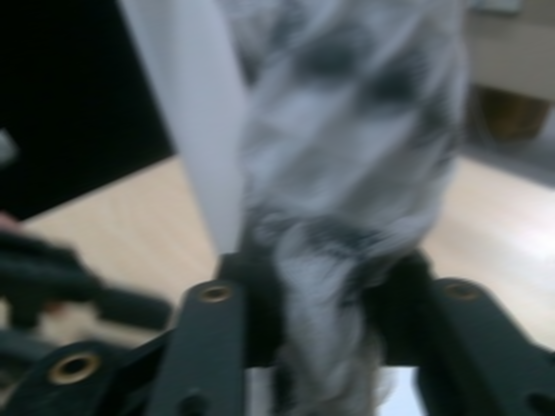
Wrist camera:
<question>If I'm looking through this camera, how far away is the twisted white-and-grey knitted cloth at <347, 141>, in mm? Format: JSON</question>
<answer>{"estimate_mm": 69}</answer>
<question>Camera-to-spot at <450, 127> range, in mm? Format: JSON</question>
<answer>{"estimate_mm": 70}</answer>
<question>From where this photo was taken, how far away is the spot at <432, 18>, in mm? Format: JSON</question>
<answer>{"estimate_mm": 63}</answer>
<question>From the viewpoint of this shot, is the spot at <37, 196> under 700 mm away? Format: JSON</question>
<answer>{"estimate": false}</answer>
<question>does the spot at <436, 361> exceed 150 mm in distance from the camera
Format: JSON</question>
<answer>{"estimate": false}</answer>
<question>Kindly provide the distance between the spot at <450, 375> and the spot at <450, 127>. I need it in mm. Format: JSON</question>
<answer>{"estimate_mm": 44}</answer>
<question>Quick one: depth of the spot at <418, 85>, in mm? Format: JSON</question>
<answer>{"estimate_mm": 66}</answer>
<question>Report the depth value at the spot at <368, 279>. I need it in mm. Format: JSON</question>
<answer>{"estimate_mm": 77}</answer>
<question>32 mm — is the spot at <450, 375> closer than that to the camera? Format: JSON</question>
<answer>{"estimate": false}</answer>
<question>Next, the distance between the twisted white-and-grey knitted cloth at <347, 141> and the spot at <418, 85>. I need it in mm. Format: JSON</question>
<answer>{"estimate_mm": 16}</answer>
